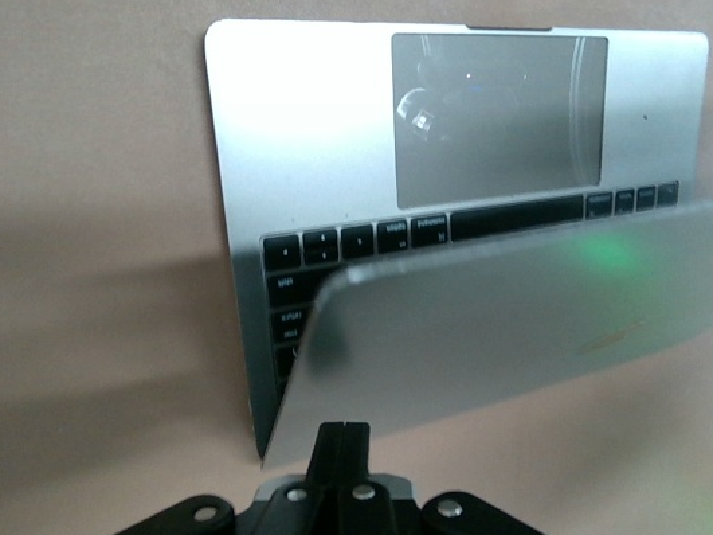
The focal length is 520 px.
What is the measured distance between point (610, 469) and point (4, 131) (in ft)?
1.392

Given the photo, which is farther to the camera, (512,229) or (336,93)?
(512,229)

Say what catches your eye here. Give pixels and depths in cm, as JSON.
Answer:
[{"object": "lid", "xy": [548, 317], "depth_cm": 26.1}]

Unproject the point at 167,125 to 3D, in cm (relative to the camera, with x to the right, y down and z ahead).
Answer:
(-7.9, -5.9, 21.9)

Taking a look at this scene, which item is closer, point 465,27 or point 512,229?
point 465,27

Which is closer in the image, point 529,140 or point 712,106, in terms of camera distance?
point 529,140

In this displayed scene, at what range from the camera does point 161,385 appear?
24.6 centimetres

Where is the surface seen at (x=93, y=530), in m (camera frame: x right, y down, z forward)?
(-0.124, 0.123, 0.251)

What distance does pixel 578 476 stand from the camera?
37.2 cm

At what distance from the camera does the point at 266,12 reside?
222 mm

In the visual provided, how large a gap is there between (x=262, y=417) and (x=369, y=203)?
4.69 inches

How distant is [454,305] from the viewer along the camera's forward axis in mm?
218

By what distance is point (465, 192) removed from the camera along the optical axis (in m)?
0.274

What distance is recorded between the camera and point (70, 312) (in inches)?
8.80

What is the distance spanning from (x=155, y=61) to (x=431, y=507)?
0.194 meters

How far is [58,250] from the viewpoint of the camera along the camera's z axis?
0.216 meters

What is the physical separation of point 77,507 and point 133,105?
0.600 ft

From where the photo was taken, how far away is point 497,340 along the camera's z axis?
0.261 meters
